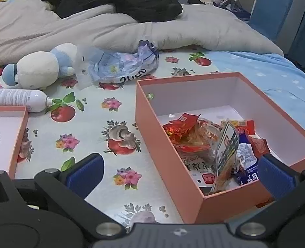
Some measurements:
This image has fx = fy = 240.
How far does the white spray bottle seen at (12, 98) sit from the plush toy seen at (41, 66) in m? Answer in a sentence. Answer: The plush toy seen at (41, 66) and the white spray bottle seen at (12, 98) are 0.124 m apart.
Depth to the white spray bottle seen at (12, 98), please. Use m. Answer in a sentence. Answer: The image puts the white spray bottle seen at (12, 98) at a depth of 0.581 m.
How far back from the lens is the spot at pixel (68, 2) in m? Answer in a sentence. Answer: In this image, the depth of the spot at pixel (68, 2) is roughly 1.027 m.
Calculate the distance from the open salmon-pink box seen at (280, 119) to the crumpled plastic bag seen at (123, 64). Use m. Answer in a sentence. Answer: The 3D distance between the open salmon-pink box seen at (280, 119) and the crumpled plastic bag seen at (123, 64) comes to 0.527 m.
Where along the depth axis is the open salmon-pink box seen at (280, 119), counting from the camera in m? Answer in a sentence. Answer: The open salmon-pink box seen at (280, 119) is at a depth of 0.541 m.
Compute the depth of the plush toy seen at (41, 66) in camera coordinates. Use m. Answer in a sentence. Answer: The plush toy seen at (41, 66) is at a depth of 0.623 m.
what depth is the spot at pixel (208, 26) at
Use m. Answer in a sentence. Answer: From where the picture was taken, the spot at pixel (208, 26) is about 1.029 m away.
